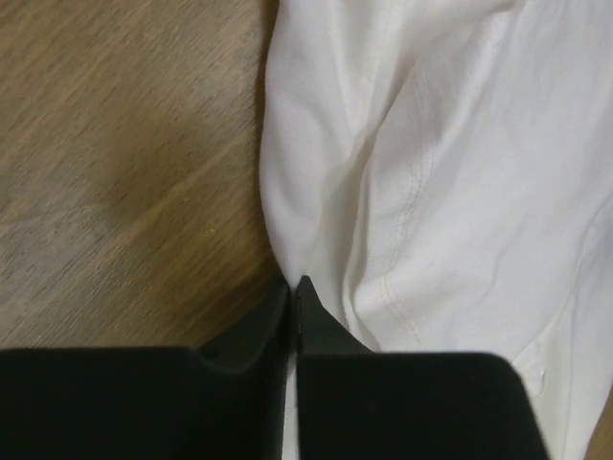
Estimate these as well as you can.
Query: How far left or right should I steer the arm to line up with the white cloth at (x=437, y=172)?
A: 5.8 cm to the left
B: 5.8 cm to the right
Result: B
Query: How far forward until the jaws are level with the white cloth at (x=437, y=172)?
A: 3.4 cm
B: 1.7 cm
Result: A
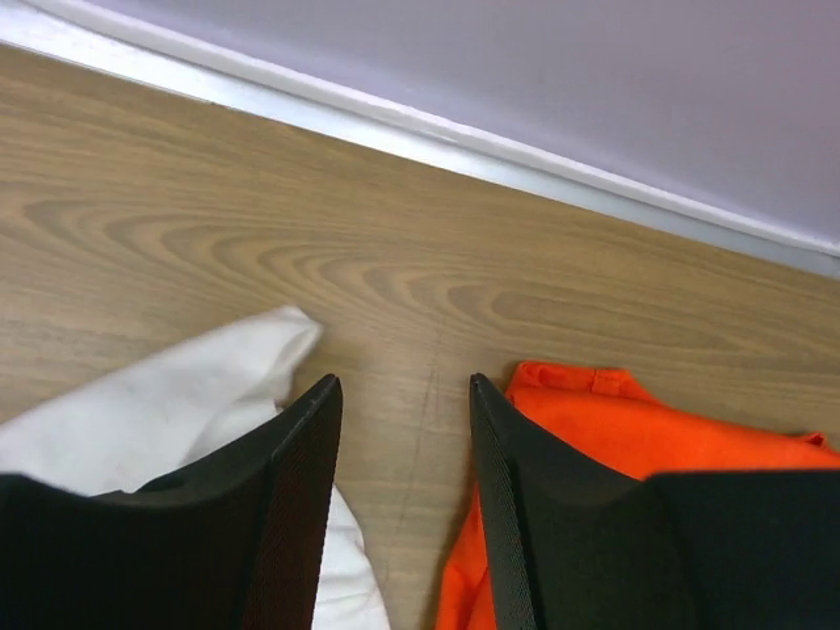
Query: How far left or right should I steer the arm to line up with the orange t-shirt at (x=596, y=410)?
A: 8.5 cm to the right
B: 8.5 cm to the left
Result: A
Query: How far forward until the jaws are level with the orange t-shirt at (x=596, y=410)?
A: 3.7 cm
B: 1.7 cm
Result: A
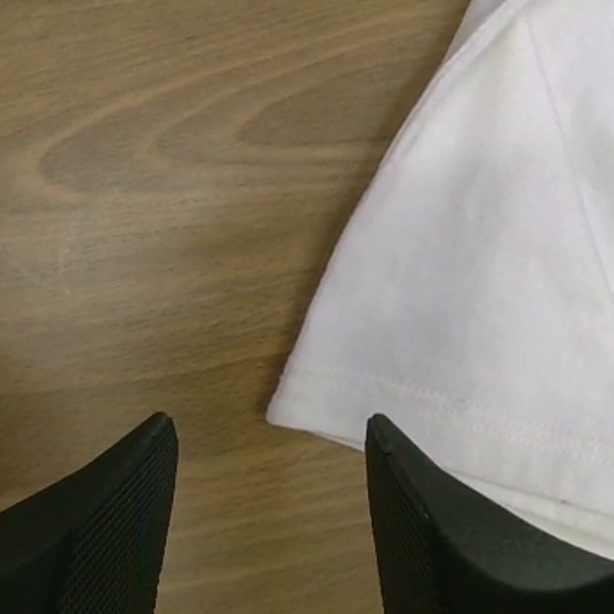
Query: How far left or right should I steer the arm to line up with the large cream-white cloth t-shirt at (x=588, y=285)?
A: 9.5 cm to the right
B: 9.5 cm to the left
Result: A
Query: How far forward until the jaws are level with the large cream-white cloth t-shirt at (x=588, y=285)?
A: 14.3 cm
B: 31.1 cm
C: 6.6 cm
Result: C
